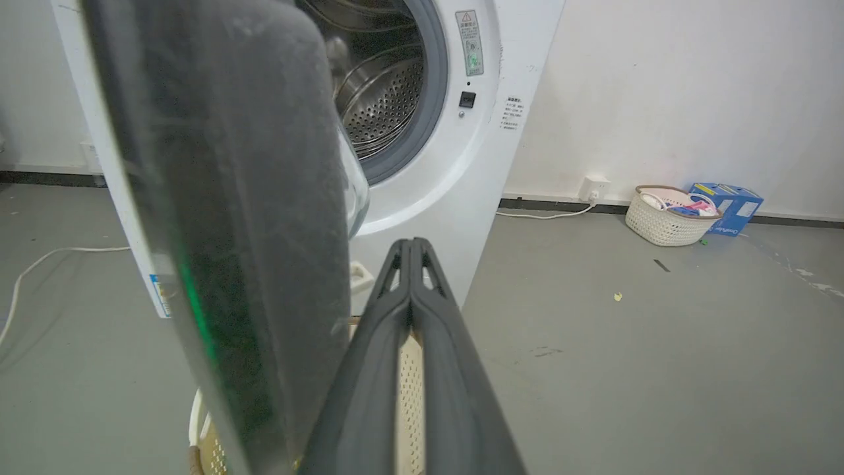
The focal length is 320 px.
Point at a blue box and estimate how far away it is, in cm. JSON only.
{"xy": [728, 204], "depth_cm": 128.0}
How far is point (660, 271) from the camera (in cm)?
106.7
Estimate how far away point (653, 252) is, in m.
1.16
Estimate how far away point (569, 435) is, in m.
0.57
